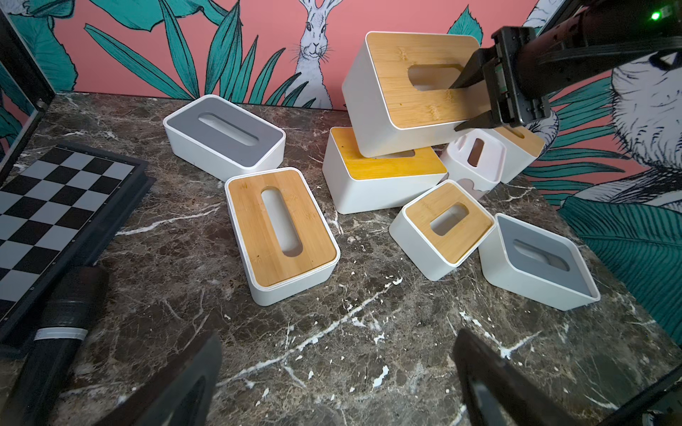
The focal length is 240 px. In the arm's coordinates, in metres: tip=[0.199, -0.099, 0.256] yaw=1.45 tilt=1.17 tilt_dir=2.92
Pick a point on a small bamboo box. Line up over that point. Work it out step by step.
Small bamboo box: pixel (290, 252)
Spot straight below the gripper: (283, 392)
Offset right in the image ≈ -0.014 m (measured in the arm's xy plane; from this camera angle, the point appears right of the landing spot)
Offset up in the image ≈ 0.143 m
Image right, in the arm's axes = (cos(yaw), sin(yaw)) = (cos(1.45), sin(1.45)) = (0.121, 0.993)
Image up, in the arm's axes = (-sin(yaw), cos(yaw)) = (-0.993, 0.121)
Move = offset right * image right + offset up * image up = -0.014 * (0.121, 0.993) + 0.143 * (-0.993, 0.121) = (-0.144, 0.003) m
Target = tip + move = (0.199, -0.099) + (-0.144, 0.003) = (0.055, -0.096) m
Length of the move = sqrt((-0.144)^2 + 0.003^2) = 0.144 m
Lined up before the move (within 0.02 m)? 0.144 >= 0.02, so no
